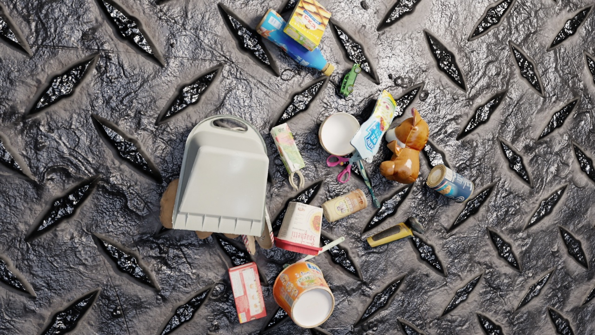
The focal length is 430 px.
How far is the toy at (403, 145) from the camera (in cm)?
116.6
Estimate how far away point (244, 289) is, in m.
1.129
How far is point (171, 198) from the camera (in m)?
1.019
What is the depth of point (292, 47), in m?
1.034
